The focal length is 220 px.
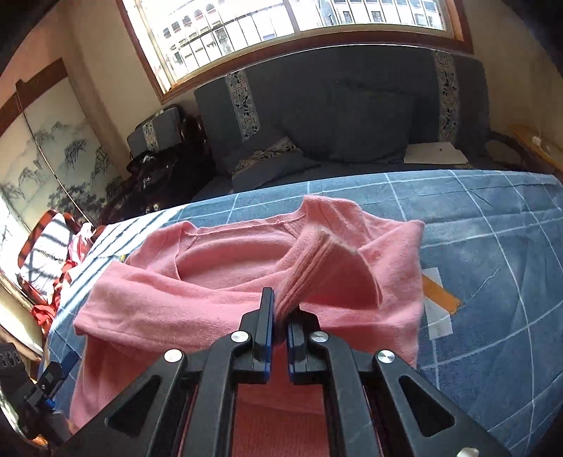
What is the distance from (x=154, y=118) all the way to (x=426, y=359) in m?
1.646

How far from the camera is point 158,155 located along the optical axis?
0.883 m

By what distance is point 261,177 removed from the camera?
926 mm

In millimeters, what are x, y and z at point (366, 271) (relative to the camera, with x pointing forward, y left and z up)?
(128, -55, -20)

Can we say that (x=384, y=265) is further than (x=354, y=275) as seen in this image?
Yes

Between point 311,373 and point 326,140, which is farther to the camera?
point 326,140

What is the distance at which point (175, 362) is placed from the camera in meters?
0.062

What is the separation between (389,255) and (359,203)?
0.121 metres

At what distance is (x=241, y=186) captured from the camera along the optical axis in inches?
36.63

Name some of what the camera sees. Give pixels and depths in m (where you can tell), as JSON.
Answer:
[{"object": "sweater", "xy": [158, 291]}, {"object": "ribbed cuff", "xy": [302, 271], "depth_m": 0.108}]

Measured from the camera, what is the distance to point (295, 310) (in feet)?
0.343

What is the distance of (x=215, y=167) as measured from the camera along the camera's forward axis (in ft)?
3.929

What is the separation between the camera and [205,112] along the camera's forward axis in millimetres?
1023

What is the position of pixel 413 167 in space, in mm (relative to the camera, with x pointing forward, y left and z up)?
(738, -553, 298)

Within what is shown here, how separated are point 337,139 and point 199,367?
3.322ft

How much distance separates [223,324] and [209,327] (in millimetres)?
14

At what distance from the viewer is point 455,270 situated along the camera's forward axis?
0.171m

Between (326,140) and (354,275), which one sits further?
(326,140)
